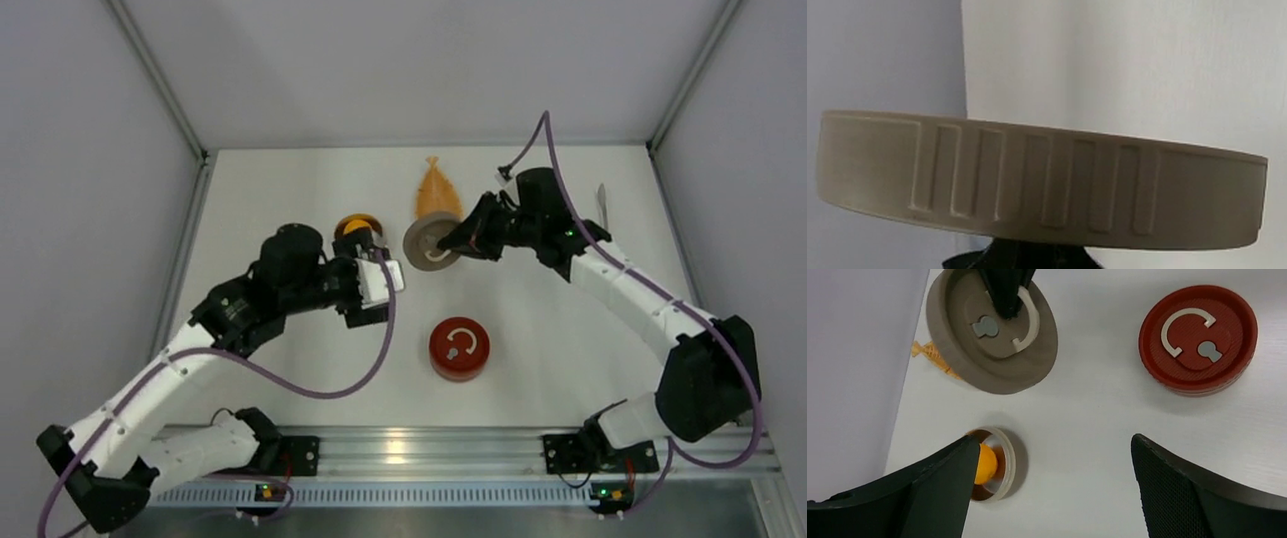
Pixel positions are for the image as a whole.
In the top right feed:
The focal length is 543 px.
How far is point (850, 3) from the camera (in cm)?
69.2
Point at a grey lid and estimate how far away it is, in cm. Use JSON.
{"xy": [1039, 180], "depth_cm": 9.1}
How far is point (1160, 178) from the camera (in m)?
0.09
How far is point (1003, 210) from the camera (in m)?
0.09
